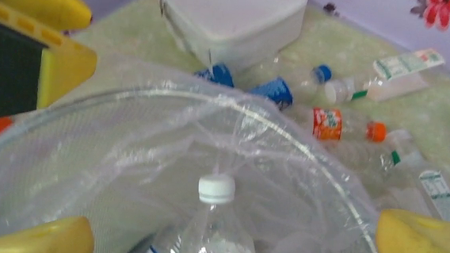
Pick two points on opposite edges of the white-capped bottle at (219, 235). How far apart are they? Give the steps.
True span ≈ 5.8 cm
Edge pixels: (183, 235), (249, 235)
Span in the image = 249 - 183 = 66 px
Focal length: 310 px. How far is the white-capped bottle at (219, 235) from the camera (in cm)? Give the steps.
Depth = focal length × true span / span in the image = 310 × 5.8 / 66 = 27.2 cm
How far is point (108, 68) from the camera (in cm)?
21.1
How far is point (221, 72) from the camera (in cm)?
50.9
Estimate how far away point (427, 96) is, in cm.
54.9
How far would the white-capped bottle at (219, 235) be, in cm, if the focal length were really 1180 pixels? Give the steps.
Depth = focal length × true span / span in the image = 1180 × 5.8 / 66 = 103.7 cm
